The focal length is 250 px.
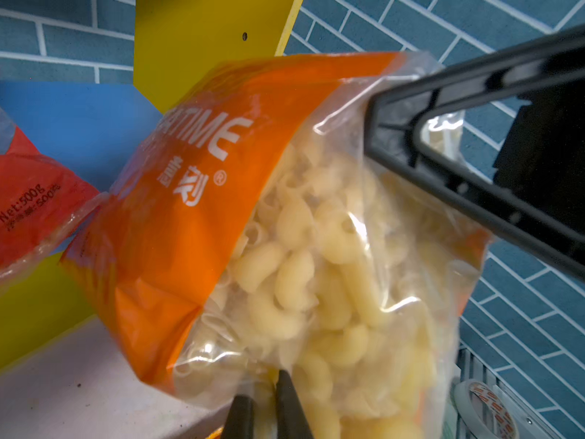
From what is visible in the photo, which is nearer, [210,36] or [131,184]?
[131,184]

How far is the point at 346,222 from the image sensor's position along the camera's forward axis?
0.089 meters

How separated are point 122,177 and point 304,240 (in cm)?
11.5

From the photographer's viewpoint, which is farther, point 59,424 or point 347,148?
point 59,424

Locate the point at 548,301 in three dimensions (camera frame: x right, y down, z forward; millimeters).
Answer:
(435, 134, 469)

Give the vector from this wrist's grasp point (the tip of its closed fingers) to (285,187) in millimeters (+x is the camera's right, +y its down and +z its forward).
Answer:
(9, -69, 3)

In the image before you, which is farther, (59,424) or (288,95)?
(59,424)

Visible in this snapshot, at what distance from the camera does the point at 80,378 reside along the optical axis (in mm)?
211

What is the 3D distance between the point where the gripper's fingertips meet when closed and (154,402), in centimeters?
22.8

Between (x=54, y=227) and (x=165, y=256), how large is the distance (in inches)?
4.44

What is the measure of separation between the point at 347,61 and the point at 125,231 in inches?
4.28

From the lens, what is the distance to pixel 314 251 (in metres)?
0.089

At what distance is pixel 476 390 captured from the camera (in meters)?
0.470

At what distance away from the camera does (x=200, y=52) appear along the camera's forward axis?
26.2 centimetres

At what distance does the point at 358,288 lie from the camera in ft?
0.293

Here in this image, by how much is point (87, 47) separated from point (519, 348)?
0.872m

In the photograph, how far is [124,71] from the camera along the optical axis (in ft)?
1.262

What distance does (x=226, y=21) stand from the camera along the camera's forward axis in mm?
237

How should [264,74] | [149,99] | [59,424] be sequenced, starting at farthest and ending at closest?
[149,99]
[59,424]
[264,74]

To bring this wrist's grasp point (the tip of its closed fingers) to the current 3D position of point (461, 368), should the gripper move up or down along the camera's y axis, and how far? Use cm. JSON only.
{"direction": "down", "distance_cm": 22.5}

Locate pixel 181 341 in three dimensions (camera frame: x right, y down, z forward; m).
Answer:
(-0.037, 0.038, 0.075)

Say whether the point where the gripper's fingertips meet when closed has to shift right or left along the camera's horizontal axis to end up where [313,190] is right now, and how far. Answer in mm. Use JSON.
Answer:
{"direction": "right", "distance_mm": 19}

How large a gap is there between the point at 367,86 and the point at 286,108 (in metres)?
0.028

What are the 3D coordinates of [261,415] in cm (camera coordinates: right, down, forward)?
(-0.9, 5.3, 6.7)

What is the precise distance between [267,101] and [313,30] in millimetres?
546

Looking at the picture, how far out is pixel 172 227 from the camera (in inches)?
3.36

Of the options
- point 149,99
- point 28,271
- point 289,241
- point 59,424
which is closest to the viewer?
point 289,241
